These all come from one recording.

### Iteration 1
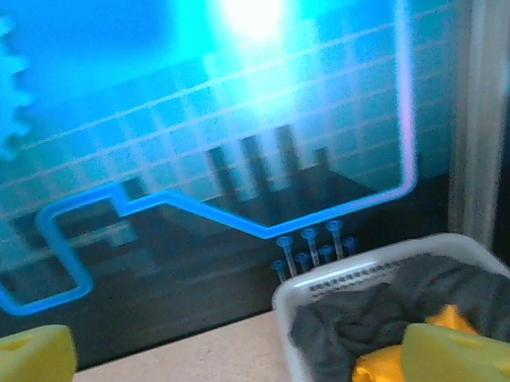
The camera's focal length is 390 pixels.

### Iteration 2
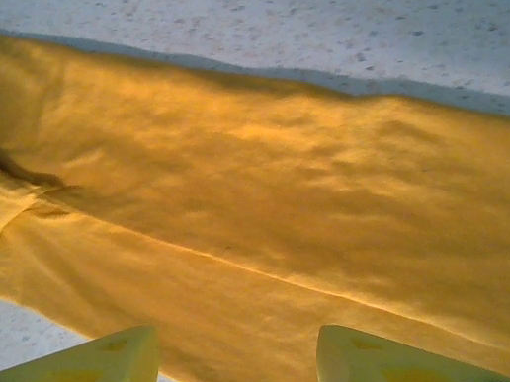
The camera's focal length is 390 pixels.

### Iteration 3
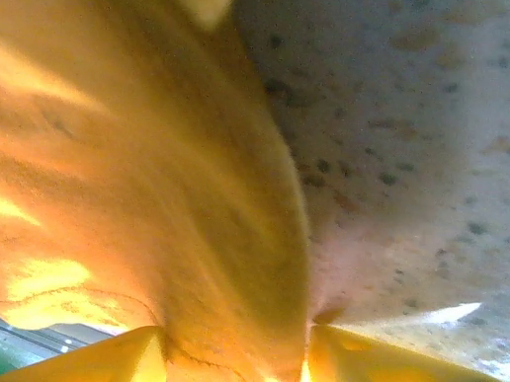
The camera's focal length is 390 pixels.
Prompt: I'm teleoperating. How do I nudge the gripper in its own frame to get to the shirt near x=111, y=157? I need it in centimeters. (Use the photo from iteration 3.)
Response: You'd move 2.1 cm to the left, 5.0 cm up and 0.7 cm back.

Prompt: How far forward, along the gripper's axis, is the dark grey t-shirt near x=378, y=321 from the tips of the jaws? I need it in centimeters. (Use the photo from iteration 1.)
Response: Around 27.8 cm forward.

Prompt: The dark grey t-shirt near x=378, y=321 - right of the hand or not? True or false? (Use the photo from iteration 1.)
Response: True.

